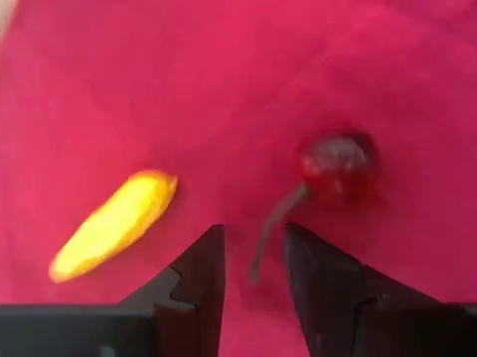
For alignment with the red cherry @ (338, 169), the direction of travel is right.
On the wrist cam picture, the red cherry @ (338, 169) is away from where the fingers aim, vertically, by 2.9 centimeters up.
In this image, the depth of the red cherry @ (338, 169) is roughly 8.5 centimeters.
